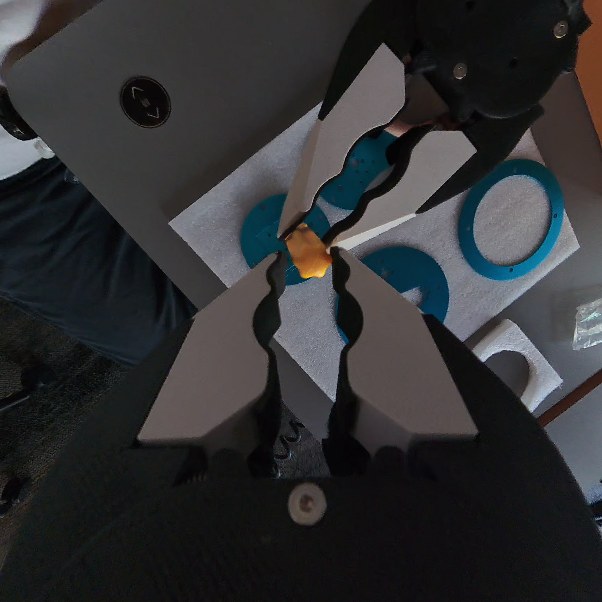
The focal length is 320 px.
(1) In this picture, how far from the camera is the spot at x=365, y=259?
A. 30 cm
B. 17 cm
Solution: A.
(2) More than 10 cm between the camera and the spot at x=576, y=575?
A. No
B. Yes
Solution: A.
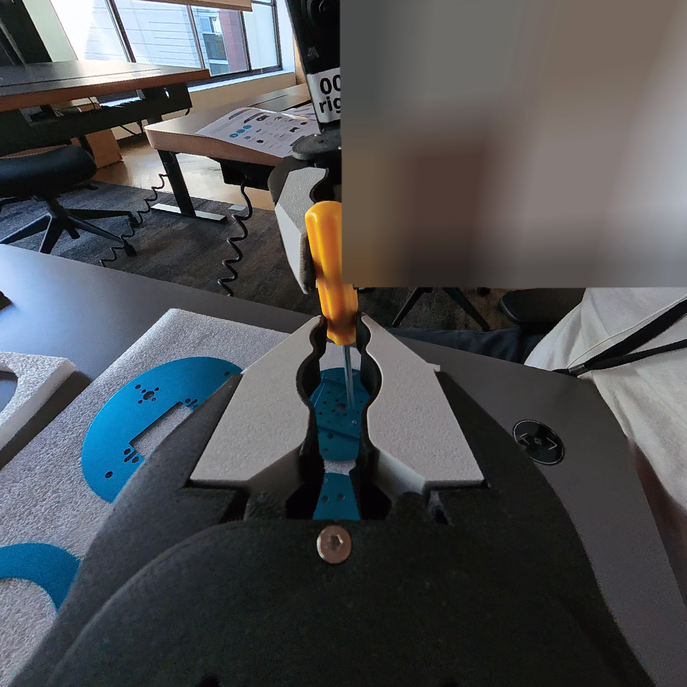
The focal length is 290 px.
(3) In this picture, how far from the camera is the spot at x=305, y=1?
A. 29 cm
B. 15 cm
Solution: B.
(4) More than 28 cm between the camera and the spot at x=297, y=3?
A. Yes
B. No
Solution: B.
